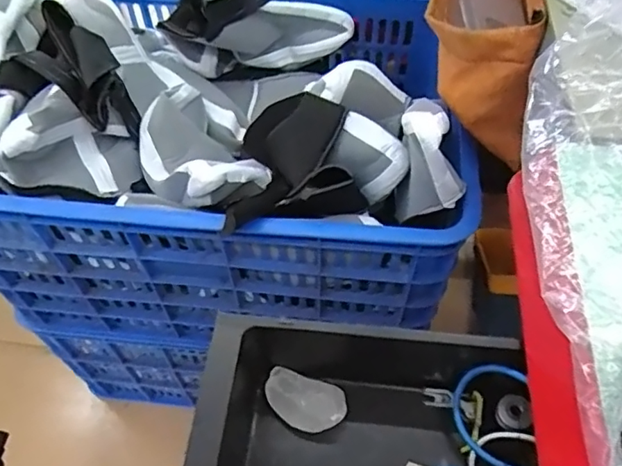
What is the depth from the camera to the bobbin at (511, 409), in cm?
32.3
